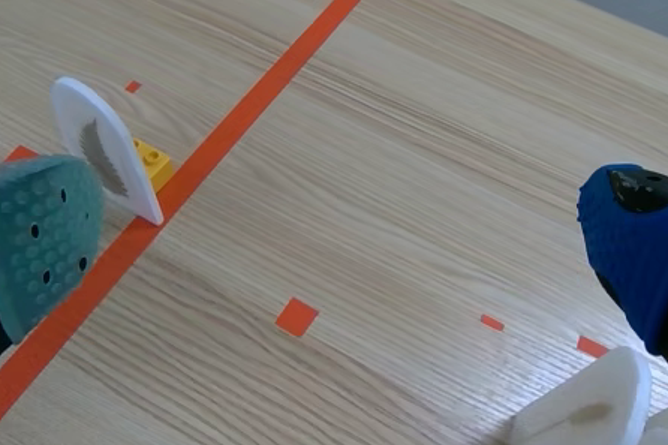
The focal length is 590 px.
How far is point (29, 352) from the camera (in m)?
0.323
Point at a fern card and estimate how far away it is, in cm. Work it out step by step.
Pixel: (99, 143)
Edges: (51, 87), (158, 202)
Span in the image = sqrt((158 - 51)^2 + (202 - 87)^2) = 157 px
Physical span: about 8.9 cm
Depth = focal length * physical span / span in the image = 590 * 8.9 / 157 = 33.4 cm
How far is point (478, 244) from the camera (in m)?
0.398
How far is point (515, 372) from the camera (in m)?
0.353
